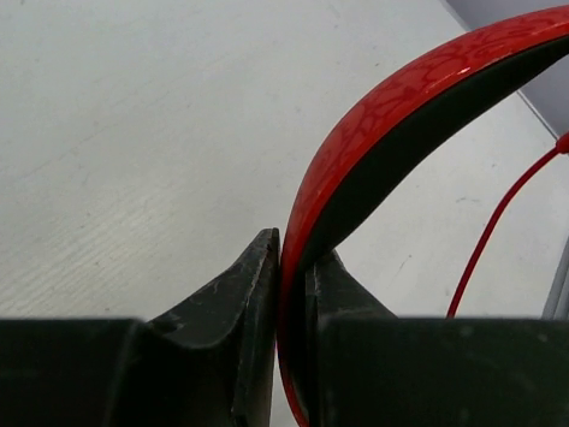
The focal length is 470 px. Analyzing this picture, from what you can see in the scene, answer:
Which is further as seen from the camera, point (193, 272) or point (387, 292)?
point (387, 292)

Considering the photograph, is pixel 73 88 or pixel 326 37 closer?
pixel 73 88

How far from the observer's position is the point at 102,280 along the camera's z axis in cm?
27.9

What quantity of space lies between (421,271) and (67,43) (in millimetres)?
319

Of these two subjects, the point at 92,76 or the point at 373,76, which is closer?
the point at 92,76

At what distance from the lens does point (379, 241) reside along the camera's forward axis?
15.35 inches

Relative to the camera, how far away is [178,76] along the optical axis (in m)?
0.346

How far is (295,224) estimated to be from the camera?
11.2cm

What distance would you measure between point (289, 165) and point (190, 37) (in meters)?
0.125

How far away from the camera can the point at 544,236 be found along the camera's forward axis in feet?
1.674

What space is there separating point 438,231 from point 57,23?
13.57 inches

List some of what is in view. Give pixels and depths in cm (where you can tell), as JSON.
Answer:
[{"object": "cable", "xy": [508, 196]}, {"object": "red-and-black headband", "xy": [418, 101], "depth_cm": 9.7}]

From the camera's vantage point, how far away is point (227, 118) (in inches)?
14.00

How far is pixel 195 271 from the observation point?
0.307 meters

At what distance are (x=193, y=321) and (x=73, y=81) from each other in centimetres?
27.8

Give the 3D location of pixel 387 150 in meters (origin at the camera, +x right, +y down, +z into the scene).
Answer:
(0.023, -0.014, 0.101)

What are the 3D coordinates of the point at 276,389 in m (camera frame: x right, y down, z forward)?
(-0.002, 0.041, 0.113)

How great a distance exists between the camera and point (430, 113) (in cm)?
9.8
